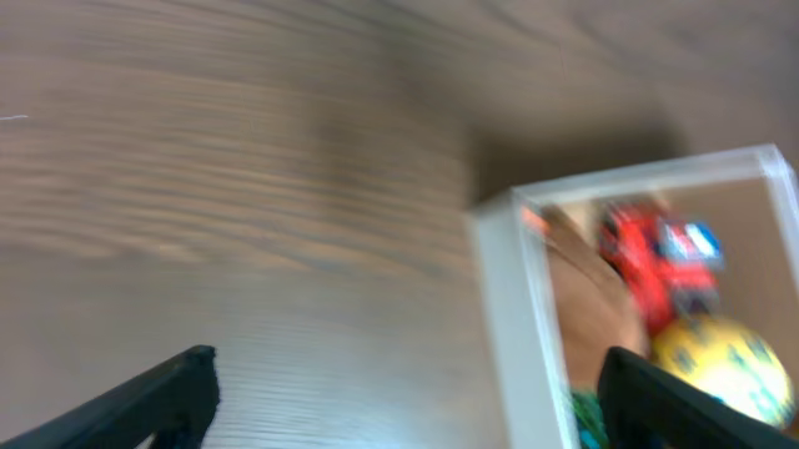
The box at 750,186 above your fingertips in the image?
yes
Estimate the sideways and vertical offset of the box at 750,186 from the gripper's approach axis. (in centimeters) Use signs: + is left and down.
-23.9, 2.5
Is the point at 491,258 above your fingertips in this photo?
yes
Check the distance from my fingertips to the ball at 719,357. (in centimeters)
24.7
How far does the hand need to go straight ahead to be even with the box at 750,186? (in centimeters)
18.9
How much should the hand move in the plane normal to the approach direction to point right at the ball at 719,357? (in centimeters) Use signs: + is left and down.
-19.2, 10.7
